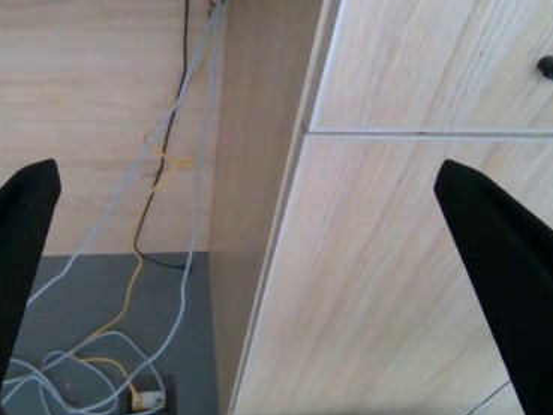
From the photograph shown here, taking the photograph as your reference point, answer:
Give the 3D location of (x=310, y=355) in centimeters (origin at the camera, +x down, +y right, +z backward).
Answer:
(19.0, 4.2, -66.4)

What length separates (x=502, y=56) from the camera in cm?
36.1

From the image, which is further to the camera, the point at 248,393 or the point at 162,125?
the point at 162,125

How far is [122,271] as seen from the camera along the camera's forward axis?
1192mm

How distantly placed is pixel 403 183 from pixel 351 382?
1.321ft

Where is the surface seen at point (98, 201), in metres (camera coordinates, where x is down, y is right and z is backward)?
(-0.012, -0.392, -1.075)

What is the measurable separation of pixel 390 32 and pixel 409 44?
1.8 centimetres

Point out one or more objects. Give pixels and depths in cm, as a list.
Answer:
- cabinet fronts (456, 51): 35.1 cm

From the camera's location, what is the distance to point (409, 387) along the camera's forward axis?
2.527 feet

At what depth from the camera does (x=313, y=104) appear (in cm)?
35.9

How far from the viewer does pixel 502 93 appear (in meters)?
0.385

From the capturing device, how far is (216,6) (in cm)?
77.1

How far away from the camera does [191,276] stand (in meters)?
1.205

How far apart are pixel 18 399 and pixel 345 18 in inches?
40.53

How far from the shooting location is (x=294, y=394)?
0.751 m

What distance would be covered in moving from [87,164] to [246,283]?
54.1 centimetres

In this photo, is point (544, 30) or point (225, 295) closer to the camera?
point (544, 30)

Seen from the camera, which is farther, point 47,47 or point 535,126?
point 47,47
